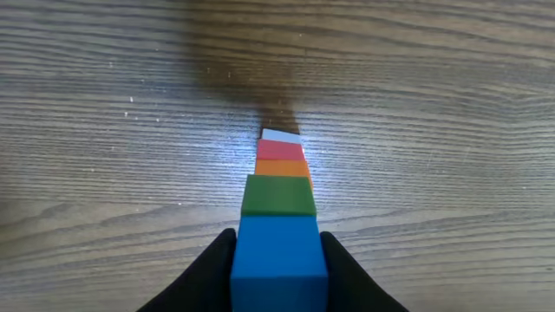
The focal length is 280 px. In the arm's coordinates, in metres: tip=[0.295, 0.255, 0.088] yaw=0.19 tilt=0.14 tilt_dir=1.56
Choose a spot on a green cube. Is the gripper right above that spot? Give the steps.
Green cube: pixel (277, 196)
Going straight down, the gripper lands at: (277, 246)
Offset right in the image ≈ 0.000 m
Offset up in the image ≈ 0.013 m
Image right, in the arm's axes = (cos(yaw), sin(yaw)) = (cos(0.19), sin(0.19)) = (0.982, 0.189)
Image up, in the arm's axes = (-sin(yaw), cos(yaw)) = (-0.189, 0.982)
Move = offset right · image right + offset up · image up = 0.000 · (0.982, 0.189) + 0.013 · (-0.189, 0.982) = (-0.002, 0.013) m
New position = tip + move = (0.295, 0.255) + (-0.002, 0.013) = (0.293, 0.268) m
Length of the move = √((-0.002)² + 0.013²) = 0.013 m
Lined up (within 0.02 m)? 0.013 < 0.02, so yes
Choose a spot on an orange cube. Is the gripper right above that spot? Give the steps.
Orange cube: pixel (282, 168)
Going straight down, the gripper lands at: (277, 246)
Offset right in the image ≈ 0.002 m
Offset up in the image ≈ 0.013 m
Image right, in the arm's axes = (cos(yaw), sin(yaw)) = (cos(0.19), sin(0.19)) = (0.982, 0.189)
Image up, in the arm's axes = (-sin(yaw), cos(yaw)) = (-0.189, 0.982)
Move = offset right · image right + offset up · image up = 0.002 · (0.982, 0.189) + 0.013 · (-0.189, 0.982) = (0.000, 0.013) m
New position = tip + move = (0.295, 0.255) + (0.000, 0.013) = (0.295, 0.268) m
Length of the move = √(0.000² + 0.013²) = 0.013 m
Lined up (within 0.02 m)? 0.013 < 0.02, so yes
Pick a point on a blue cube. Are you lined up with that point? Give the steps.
Blue cube: pixel (279, 259)
Going straight down, the gripper lands at: (277, 246)
Offset right in the image ≈ 0.001 m
Offset up in the image ≈ 0.008 m (as if seen from straight overhead; perspective puts the point's pixel below the landing spot)
Image right, in the arm's axes = (cos(yaw), sin(yaw)) = (cos(0.19), sin(0.19)) = (0.982, 0.189)
Image up, in the arm's axes = (-sin(yaw), cos(yaw)) = (-0.189, 0.982)
Move = offset right · image right + offset up · image up = 0.001 · (0.982, 0.189) + 0.008 · (-0.189, 0.982) = (-0.001, 0.008) m
New position = tip + move = (0.295, 0.255) + (-0.001, 0.008) = (0.294, 0.263) m
Length of the move = √((-0.001)² + 0.008²) = 0.008 m
Lined up (within 0.02 m)? 0.008 < 0.02, so yes
